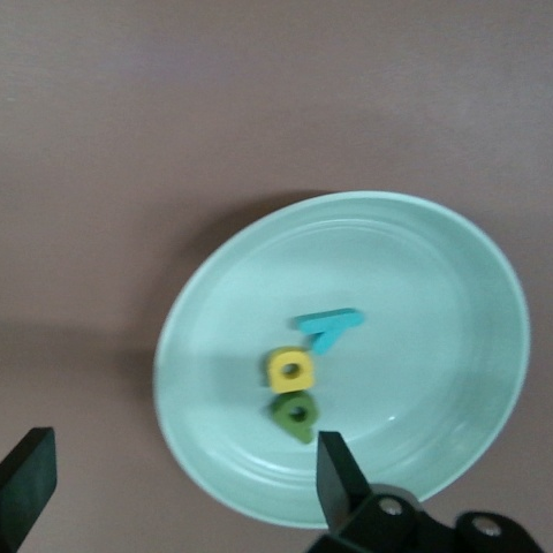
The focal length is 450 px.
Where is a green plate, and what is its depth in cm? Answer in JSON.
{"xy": [417, 385], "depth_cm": 26.3}
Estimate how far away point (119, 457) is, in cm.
26.8
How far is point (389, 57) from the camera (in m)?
0.211
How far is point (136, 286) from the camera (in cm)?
23.6
